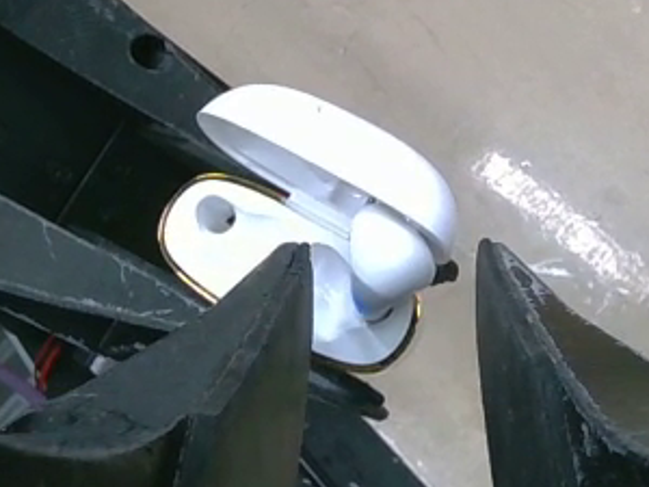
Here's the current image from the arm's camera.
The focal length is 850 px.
[request] How wide is the white earbud at 392,262 from the gripper's point of view? Answer in a sentence.
[reply] From the image, the width of the white earbud at 392,262 is estimated at 1.3cm.
[request] please estimate depth for the charging case at 325,165
Answer in a sentence.
[reply] The charging case at 325,165 lies at roughly 14.8cm from the camera.
[request] How far is the white earbud at 392,262 from where the picture was taken? Answer in a sentence.
[reply] The camera sees the white earbud at 392,262 at a depth of 14.8cm.
